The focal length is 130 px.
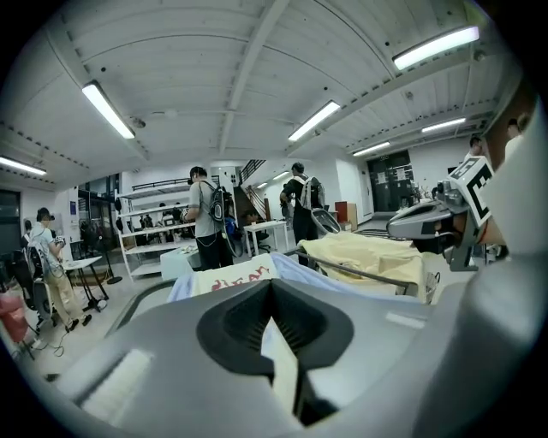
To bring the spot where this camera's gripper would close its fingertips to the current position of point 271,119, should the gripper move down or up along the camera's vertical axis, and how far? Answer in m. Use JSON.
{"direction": "up", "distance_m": 1.984}

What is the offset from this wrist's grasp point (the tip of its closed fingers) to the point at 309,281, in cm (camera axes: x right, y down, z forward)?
(9.7, 11.8, 19.6)

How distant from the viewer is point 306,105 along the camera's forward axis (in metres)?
1.88

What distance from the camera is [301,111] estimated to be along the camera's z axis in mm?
2057

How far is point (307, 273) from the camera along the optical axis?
33.2 cm

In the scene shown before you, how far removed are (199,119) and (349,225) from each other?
444.6cm

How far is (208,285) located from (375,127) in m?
4.49

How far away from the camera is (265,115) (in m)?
2.10

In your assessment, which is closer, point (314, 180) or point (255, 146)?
point (314, 180)

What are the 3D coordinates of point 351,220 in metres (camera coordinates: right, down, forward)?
(2.643, 0.131, 3.733)

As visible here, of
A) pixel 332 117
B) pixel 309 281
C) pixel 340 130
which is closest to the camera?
pixel 309 281

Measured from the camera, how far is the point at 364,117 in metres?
2.12

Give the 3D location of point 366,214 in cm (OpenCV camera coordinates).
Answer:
(405.0, -8.0, 460.4)

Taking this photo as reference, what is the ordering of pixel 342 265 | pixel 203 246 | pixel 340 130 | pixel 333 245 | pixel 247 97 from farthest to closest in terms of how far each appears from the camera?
pixel 340 130
pixel 247 97
pixel 203 246
pixel 333 245
pixel 342 265

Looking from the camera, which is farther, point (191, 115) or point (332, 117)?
point (332, 117)

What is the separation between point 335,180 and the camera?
152.47 inches

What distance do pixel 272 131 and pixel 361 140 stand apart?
303.2 cm

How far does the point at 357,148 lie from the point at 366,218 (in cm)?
282.2

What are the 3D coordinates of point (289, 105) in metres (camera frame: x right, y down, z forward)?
(0.371, -1.987, 1.879)

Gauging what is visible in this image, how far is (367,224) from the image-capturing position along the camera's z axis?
4218mm

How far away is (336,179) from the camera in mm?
3837

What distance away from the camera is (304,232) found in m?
1.76

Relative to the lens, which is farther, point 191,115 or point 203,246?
point 191,115

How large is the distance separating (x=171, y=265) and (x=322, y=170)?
4.85m

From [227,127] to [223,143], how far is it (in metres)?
0.61

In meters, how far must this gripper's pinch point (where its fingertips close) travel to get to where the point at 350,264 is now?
0.39

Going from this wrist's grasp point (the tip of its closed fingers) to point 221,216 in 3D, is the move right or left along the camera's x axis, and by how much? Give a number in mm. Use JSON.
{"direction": "left", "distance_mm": 515}
